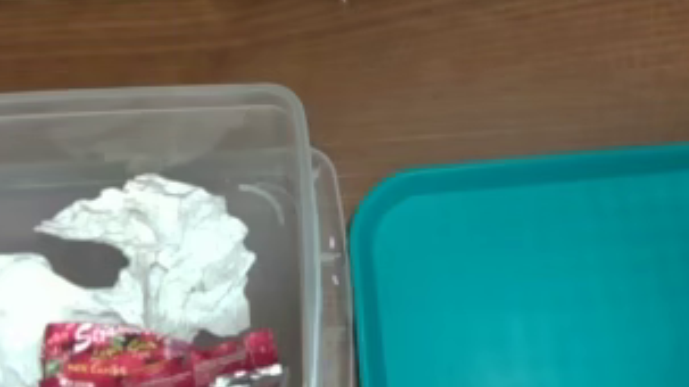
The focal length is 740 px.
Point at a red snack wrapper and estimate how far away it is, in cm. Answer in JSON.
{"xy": [123, 374], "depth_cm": 41.5}
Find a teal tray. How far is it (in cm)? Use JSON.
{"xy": [603, 297], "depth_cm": 46.2}
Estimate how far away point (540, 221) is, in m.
0.47
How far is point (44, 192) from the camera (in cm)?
47.0
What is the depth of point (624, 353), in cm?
45.3
